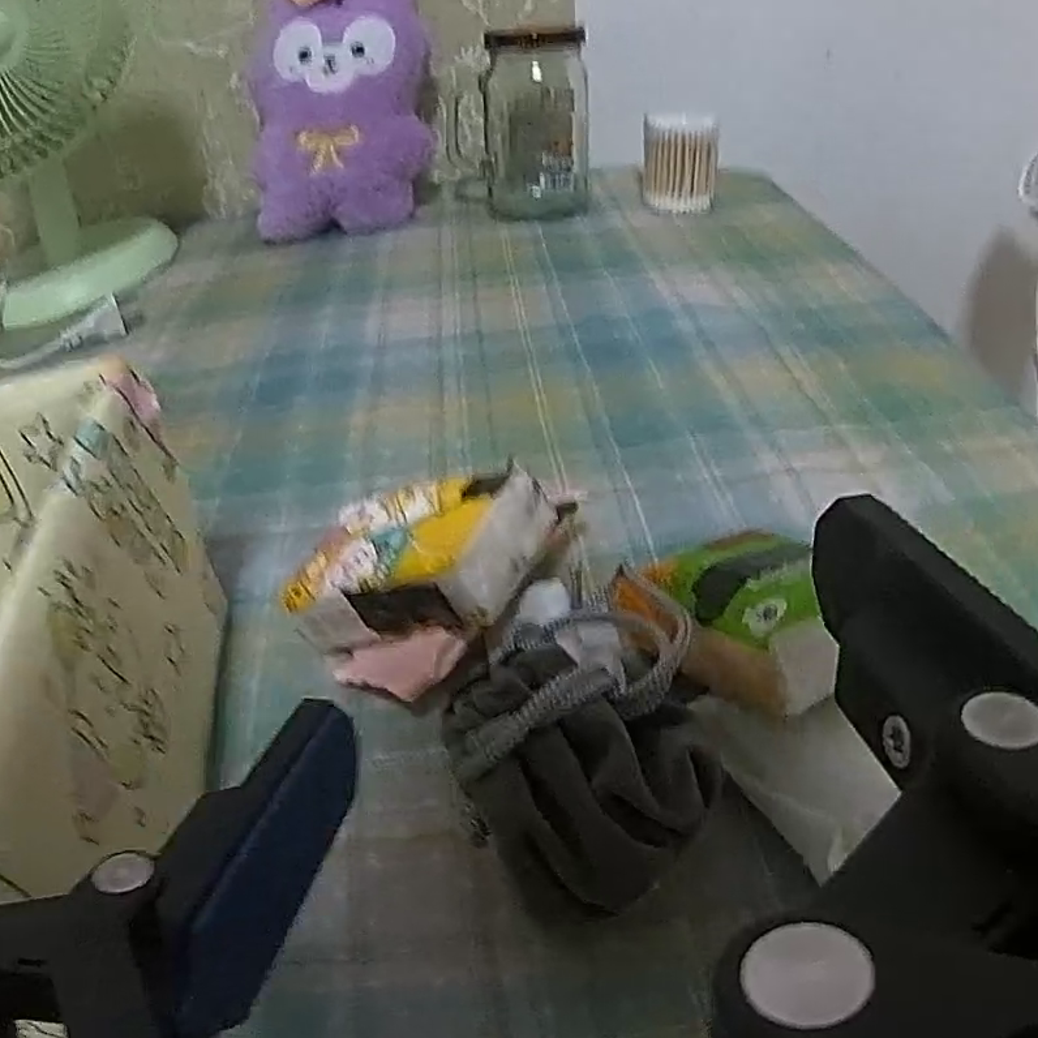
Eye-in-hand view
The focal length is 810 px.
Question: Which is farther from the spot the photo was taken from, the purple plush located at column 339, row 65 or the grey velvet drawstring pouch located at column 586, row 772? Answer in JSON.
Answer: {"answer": "purple plush"}

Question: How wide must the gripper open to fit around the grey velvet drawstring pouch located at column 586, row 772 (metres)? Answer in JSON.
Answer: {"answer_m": 0.052}

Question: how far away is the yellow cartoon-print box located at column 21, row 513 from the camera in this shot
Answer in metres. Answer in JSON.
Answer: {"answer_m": 0.188}

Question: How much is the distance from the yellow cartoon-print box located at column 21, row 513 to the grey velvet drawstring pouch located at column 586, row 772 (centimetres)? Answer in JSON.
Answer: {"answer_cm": 18.3}

